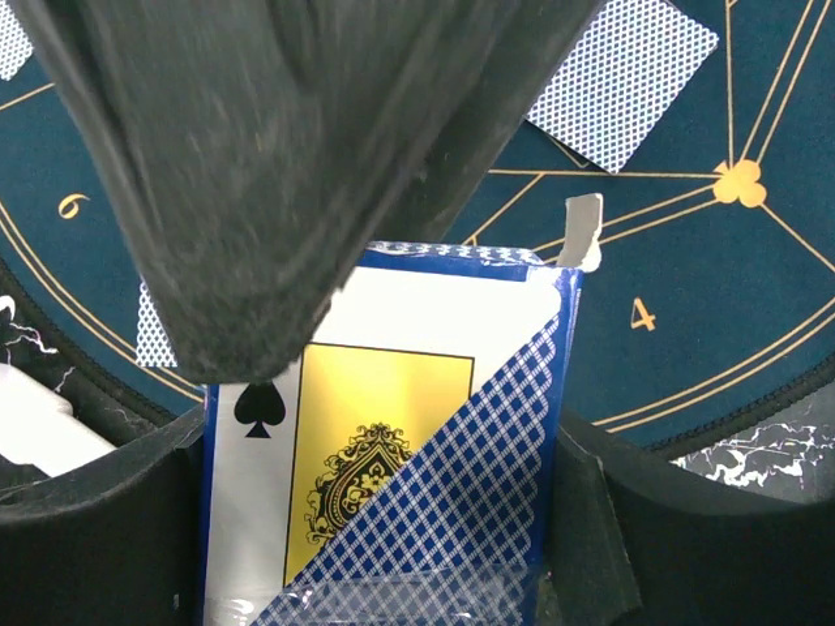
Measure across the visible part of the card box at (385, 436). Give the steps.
True size ≈ 6.2 cm
Opposite edges: (206, 429), (552, 444)
Apparent size = √((552 - 206)² + (444 - 429)²) = 346 px
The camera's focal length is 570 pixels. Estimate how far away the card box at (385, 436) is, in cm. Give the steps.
Distance from the camera = focal length × true size / apparent size = 570 × 6.2 / 346 = 10.2 cm
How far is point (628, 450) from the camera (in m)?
0.095
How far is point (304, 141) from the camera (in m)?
0.050
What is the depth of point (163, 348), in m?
0.272
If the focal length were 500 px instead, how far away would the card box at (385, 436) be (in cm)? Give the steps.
Distance from the camera = focal length × true size / apparent size = 500 × 6.2 / 346 = 9.0 cm
